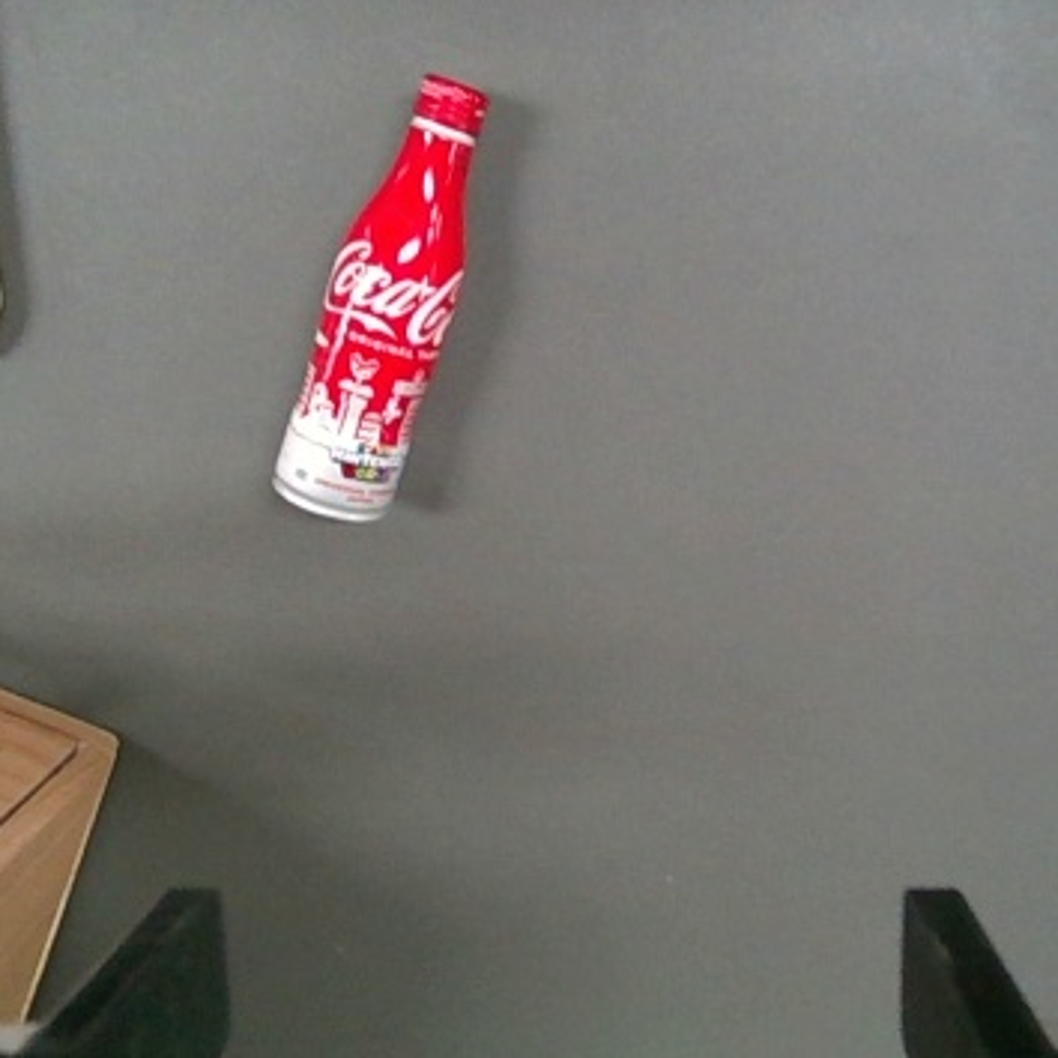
Input: How far is the bottle @ (401, 261) located from the red cap @ (446, 103)? Round it.
Output: 7 cm
Input: How much length does the bottle @ (401, 261) have? Round it.
Output: 19 cm
Input: What gripper opening do I need for the bottle @ (401, 261)? Round it.
Output: 5 cm
